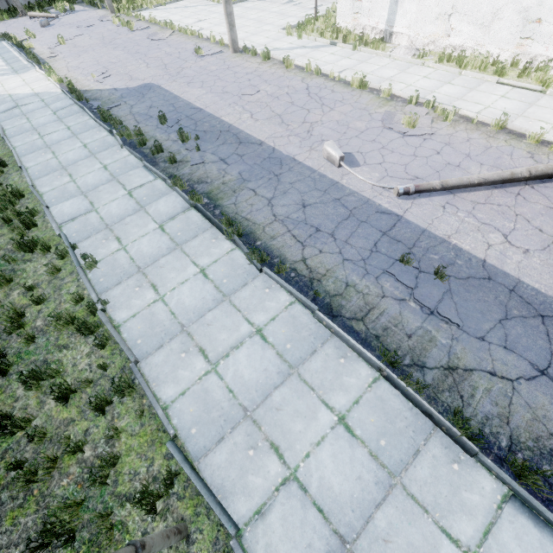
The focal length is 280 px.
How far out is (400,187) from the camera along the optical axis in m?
6.84

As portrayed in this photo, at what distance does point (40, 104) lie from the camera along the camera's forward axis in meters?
12.6

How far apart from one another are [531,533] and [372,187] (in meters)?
6.84

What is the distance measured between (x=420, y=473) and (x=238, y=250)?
5.11m

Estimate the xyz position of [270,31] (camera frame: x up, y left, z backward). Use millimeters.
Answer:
(14743, 338, -16641)

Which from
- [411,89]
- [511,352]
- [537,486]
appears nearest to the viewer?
[537,486]

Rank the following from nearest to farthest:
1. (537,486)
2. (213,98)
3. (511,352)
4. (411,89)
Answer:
(537,486)
(511,352)
(411,89)
(213,98)

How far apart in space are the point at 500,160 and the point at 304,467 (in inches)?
358

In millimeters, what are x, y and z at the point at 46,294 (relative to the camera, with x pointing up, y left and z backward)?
(-389, 5062, -6078)

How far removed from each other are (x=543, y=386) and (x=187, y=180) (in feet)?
29.7

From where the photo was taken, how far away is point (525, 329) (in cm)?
482

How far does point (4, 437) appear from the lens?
4.42 metres

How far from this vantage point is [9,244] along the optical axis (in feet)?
22.4

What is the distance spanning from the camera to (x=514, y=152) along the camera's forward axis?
7820 millimetres

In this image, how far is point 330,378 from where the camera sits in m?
4.59

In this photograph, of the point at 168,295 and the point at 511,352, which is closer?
the point at 511,352

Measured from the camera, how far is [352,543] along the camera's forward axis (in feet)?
11.2

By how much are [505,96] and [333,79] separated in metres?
6.32

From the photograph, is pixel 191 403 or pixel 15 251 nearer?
pixel 191 403

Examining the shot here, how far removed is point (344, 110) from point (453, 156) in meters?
4.27

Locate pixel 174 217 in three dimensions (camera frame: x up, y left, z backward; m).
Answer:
(1.56, 2.67, -7.27)

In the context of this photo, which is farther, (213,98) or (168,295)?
(213,98)

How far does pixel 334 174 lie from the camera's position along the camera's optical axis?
783 cm
